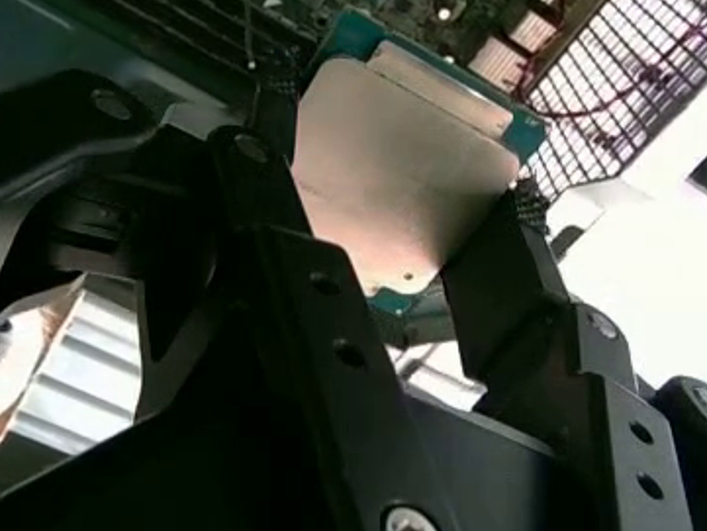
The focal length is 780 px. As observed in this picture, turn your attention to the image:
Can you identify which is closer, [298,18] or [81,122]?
[81,122]

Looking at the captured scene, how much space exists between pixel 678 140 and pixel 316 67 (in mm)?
123

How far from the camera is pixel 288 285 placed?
83 millimetres

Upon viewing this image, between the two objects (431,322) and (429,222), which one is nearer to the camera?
(429,222)

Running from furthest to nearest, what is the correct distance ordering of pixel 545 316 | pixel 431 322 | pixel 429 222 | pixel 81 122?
pixel 431 322, pixel 429 222, pixel 545 316, pixel 81 122

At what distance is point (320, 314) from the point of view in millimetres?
81

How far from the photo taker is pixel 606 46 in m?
0.283

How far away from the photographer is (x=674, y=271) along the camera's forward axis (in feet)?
1.484

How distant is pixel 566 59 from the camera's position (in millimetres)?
307

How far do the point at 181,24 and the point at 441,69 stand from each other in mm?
235

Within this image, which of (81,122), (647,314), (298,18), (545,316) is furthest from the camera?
(647,314)

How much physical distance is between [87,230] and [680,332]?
0.447 m

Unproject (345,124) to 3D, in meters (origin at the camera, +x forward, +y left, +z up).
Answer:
(0.136, 0.001, 0.025)

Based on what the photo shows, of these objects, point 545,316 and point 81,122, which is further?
point 545,316

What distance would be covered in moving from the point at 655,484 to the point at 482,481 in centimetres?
2.0

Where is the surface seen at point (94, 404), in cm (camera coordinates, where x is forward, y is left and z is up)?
(51.1, 17.0, -9.1)

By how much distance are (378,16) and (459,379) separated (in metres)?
0.167

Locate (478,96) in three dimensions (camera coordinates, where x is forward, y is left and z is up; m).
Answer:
(0.136, -0.022, 0.030)

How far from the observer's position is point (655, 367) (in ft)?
1.626

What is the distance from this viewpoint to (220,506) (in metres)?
0.067

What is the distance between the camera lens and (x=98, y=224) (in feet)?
0.329

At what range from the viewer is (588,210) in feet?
0.789

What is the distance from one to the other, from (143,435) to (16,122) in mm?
44
